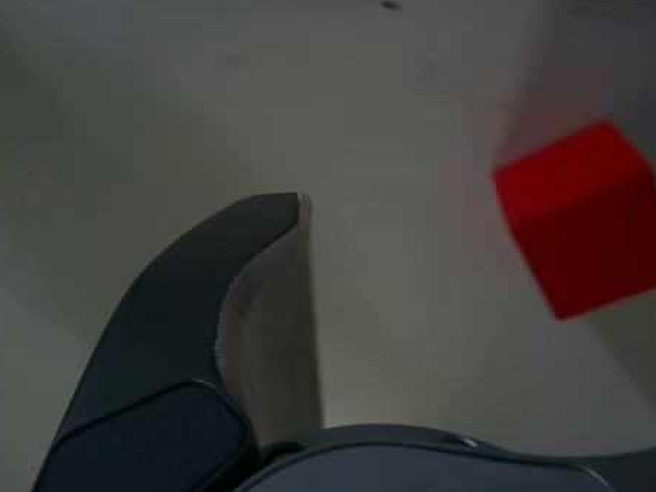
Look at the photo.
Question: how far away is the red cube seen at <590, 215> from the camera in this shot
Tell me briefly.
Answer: The distance between the lens and the red cube seen at <590, 215> is 0.168 meters.

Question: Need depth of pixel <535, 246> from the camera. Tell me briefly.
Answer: In this image, the depth of pixel <535, 246> is roughly 0.175 meters.

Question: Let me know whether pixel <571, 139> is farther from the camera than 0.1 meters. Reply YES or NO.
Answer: YES

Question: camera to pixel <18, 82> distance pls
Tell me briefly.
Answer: The depth of pixel <18, 82> is 0.204 meters.

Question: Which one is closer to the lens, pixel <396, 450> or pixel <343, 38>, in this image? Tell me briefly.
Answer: For pixel <396, 450> versus pixel <343, 38>, closer to the camera is pixel <396, 450>.

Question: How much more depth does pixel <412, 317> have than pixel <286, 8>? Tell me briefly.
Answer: Pixel <412, 317> is more remote from the camera than pixel <286, 8> by 0.058 meters.

